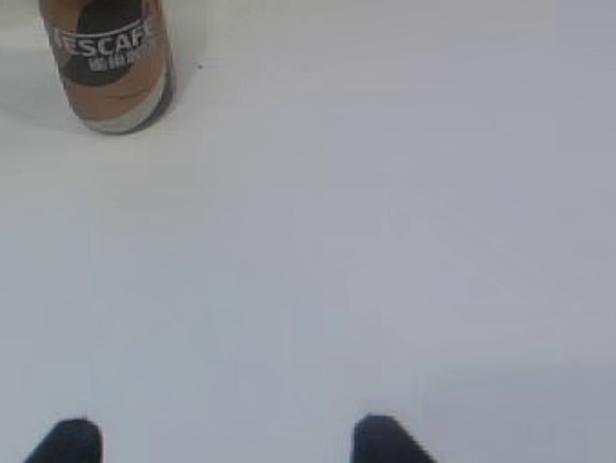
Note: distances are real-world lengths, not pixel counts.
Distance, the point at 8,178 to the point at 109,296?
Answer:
94 mm
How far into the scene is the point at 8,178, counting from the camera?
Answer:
437 mm
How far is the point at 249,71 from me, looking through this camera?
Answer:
482 mm
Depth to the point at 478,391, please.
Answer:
365 mm
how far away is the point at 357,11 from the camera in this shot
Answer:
509 mm
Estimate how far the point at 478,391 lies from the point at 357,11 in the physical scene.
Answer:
239 mm
